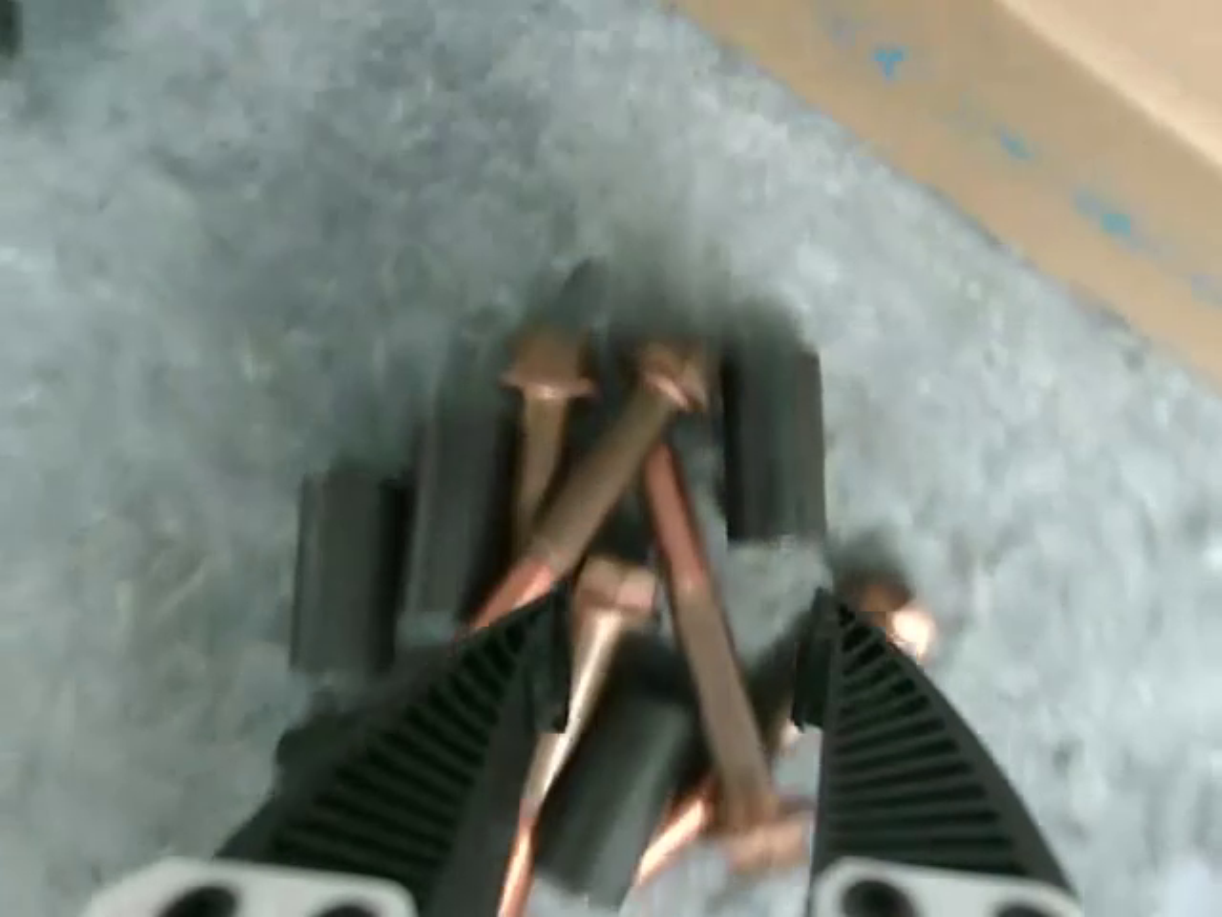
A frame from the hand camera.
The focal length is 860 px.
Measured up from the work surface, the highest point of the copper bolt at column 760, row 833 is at 2.2 cm.
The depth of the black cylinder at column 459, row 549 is 15.1 cm.
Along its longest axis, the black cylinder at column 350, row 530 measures 3.7 cm.
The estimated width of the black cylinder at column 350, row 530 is 1.7 cm.
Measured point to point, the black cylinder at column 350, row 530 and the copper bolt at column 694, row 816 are 7.9 cm apart.
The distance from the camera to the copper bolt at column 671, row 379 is 15.5 cm.
